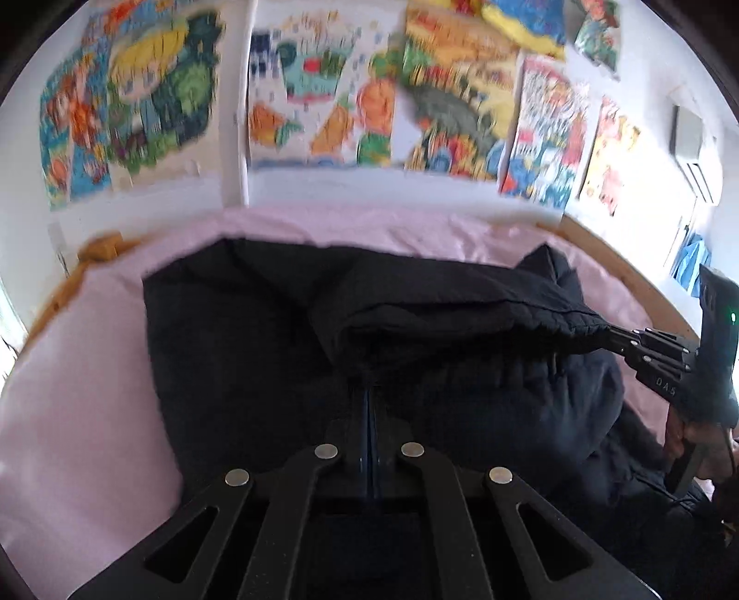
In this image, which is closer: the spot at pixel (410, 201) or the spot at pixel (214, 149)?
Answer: the spot at pixel (214, 149)
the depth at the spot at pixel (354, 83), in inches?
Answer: ~14.3 inches
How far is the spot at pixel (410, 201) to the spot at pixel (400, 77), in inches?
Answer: ~10.2 inches
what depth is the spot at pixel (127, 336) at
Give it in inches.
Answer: ~8.1 inches
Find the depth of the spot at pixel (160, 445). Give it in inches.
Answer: ~5.9 inches
